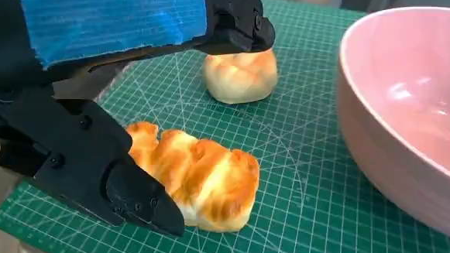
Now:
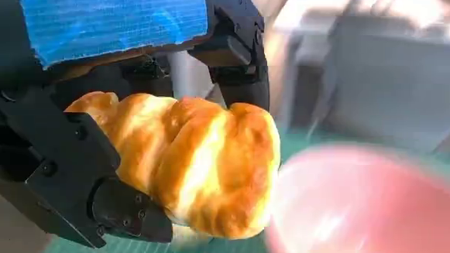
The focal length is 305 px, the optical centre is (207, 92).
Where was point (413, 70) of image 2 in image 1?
out of view
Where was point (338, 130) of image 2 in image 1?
hidden
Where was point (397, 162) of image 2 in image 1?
out of view
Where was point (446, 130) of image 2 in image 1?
out of view
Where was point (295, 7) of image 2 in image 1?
out of view
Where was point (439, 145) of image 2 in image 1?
out of view
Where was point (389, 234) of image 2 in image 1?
out of view
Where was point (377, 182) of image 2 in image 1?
out of view
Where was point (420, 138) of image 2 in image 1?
out of view
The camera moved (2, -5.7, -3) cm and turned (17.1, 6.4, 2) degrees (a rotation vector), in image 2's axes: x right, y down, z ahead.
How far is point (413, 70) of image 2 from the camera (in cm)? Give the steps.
Same point in image 1: out of view, so can't triangulate
Depth ≈ 91.4 cm
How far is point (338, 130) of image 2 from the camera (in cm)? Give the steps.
Same point in image 1: hidden, so can't triangulate
Depth ≈ 110.5 cm
